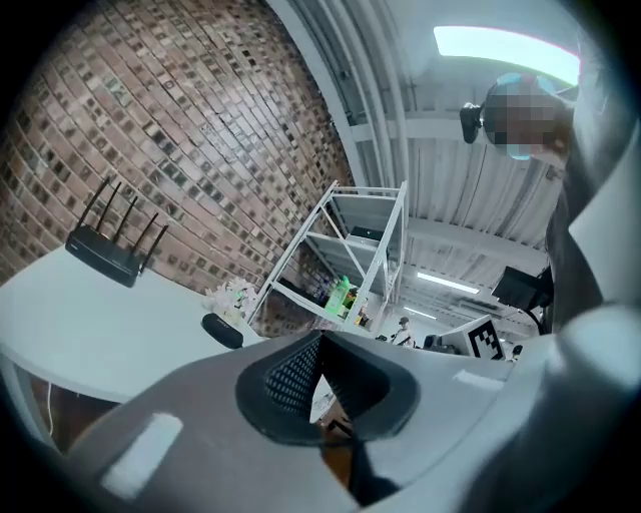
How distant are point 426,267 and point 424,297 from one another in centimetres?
165.0

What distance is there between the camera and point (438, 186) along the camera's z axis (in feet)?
5.395

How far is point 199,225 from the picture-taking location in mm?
586

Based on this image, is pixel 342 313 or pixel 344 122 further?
pixel 344 122

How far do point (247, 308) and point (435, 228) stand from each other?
272.3 centimetres

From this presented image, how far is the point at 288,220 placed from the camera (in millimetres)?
1019

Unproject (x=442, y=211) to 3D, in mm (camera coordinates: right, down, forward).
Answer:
(1881, -677, 1916)

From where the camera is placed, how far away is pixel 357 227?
982 mm

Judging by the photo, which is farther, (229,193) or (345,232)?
(345,232)

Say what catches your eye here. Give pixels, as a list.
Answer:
- glasses case (222, 330)

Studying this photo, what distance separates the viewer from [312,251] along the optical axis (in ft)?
4.330

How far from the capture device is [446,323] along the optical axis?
13.594 feet

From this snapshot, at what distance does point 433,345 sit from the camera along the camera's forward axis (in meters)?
0.159

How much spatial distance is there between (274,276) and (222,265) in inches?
13.19

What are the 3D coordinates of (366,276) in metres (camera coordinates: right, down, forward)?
(0.220, 0.098, 0.704)

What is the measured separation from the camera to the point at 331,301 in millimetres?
836

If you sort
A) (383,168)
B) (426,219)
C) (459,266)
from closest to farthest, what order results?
(383,168)
(426,219)
(459,266)

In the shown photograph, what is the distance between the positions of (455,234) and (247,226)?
275.8 cm
